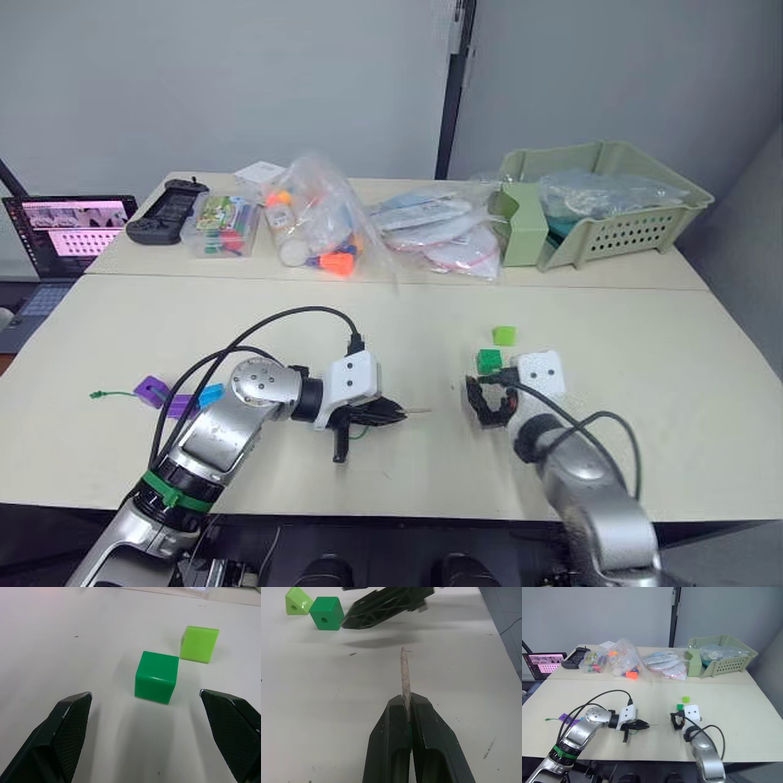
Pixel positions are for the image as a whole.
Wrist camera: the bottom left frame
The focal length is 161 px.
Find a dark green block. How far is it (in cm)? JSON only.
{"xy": [157, 677], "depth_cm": 11.3}
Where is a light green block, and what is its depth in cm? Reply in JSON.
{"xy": [199, 643], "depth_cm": 15.3}
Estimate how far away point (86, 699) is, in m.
0.092
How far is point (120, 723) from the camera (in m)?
0.121
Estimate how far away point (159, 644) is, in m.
0.187
